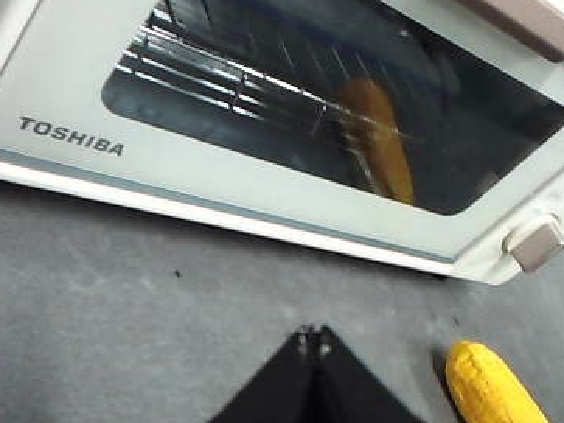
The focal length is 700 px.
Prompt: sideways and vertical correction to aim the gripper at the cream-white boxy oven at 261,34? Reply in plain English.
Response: 2.0 centimeters left and 4.0 centimeters up, then it's aligned.

